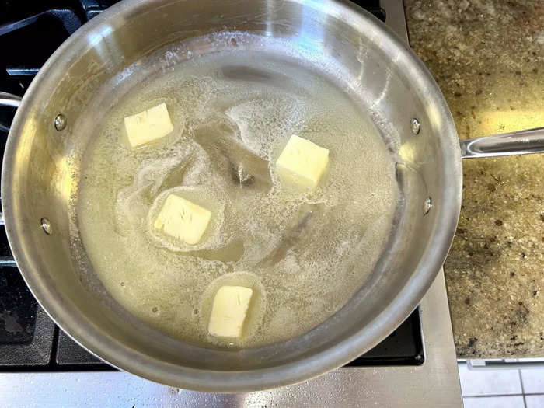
Give me the depth of the butter pat at x=183, y=219. (Unit: cm) Digits only.
47.9
Along the viewing direction, how far away is point x=247, y=231? (Unit: cm) Digits only.
49.3
Measure how far the butter pat at x=183, y=219 and point x=374, y=185 are from each other. (Unit: cm) Digits only.
14.4
Distance of point x=203, y=312 from the lens? (Unit: cm) Digits only.
46.8
